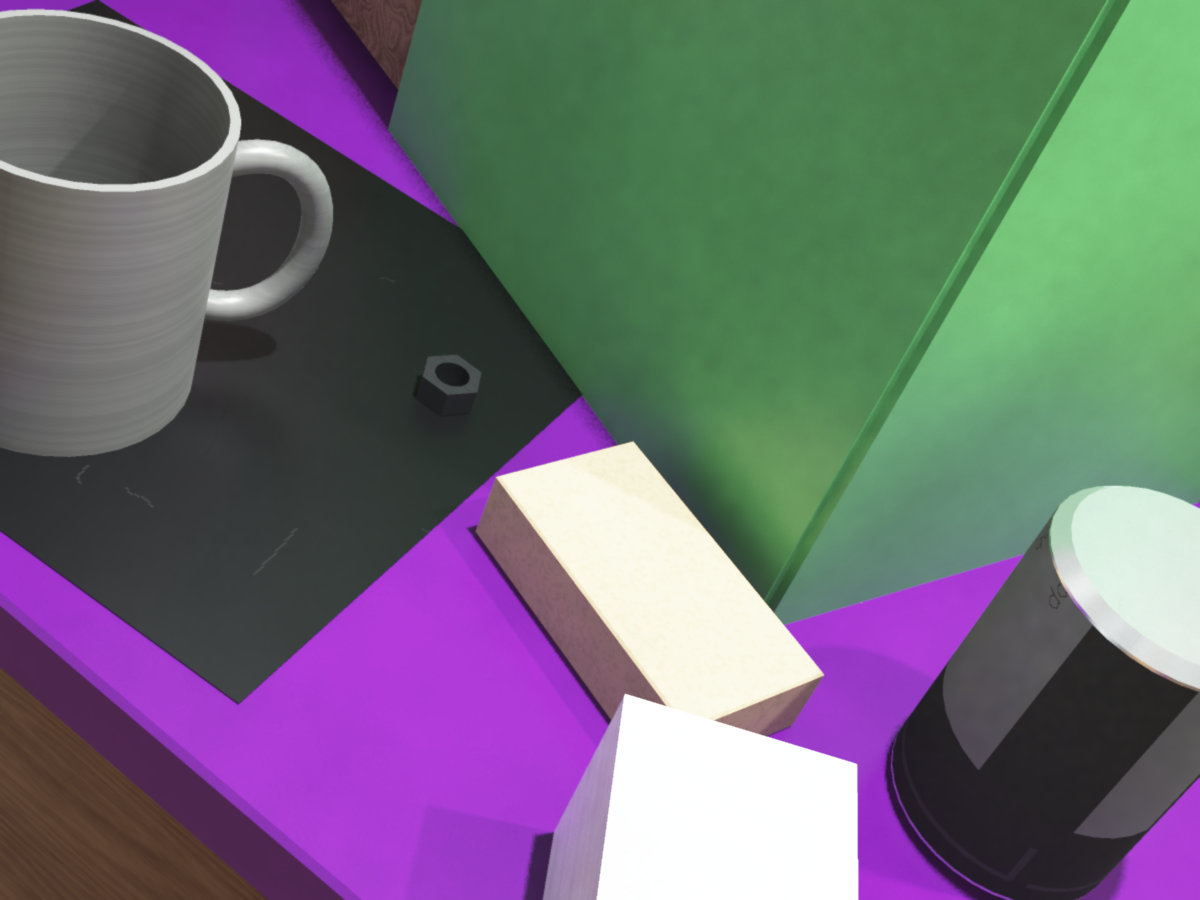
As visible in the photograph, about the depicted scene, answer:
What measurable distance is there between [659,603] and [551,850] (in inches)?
3.25

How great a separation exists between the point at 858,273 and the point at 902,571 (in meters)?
0.133

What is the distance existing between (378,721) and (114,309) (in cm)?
13.8

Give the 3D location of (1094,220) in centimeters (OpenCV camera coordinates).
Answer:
(13.6, -6.3, 44.4)

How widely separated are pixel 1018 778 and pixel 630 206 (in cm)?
22.4

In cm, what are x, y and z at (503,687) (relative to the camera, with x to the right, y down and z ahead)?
(-2.8, 7.0, 47.7)

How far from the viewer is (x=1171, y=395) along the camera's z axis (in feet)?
1.846

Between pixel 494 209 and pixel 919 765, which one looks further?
pixel 494 209

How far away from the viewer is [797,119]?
1.544 ft

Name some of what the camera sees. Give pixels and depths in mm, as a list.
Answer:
- box (643,593): 485 mm
- mug (119,249): 440 mm

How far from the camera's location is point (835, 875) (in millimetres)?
385

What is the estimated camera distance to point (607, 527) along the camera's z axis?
19.70 inches

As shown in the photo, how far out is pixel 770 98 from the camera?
0.479 m

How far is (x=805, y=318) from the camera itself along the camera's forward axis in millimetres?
482

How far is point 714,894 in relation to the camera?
37.0cm

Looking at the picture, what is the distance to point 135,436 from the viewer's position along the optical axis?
0.498m

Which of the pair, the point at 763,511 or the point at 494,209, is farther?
the point at 494,209

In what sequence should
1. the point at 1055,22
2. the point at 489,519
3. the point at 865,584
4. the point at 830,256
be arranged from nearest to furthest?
the point at 1055,22
the point at 830,256
the point at 489,519
the point at 865,584
